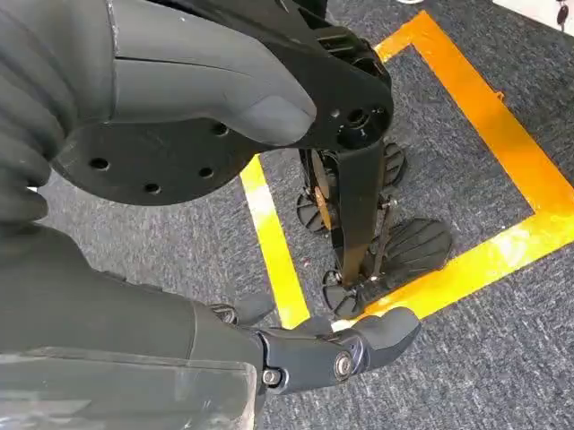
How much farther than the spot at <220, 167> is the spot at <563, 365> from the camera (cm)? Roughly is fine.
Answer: 23 cm
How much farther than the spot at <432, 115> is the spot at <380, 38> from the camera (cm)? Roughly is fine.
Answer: 13 cm
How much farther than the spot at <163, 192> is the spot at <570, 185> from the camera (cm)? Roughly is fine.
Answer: 30 cm
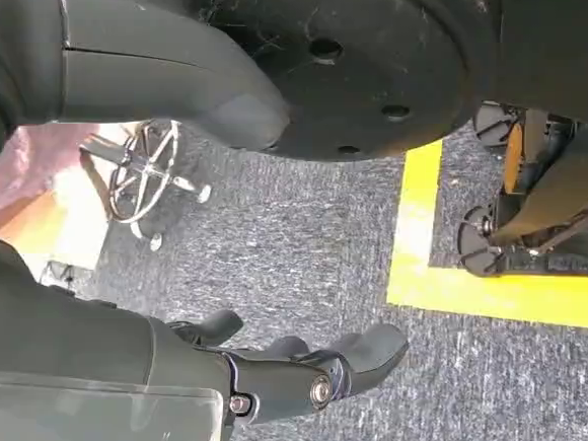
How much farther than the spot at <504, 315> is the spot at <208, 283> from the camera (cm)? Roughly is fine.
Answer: 38 cm
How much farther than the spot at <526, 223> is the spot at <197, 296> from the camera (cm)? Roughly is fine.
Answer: 54 cm
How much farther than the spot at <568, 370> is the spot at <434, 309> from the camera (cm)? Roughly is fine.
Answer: 12 cm
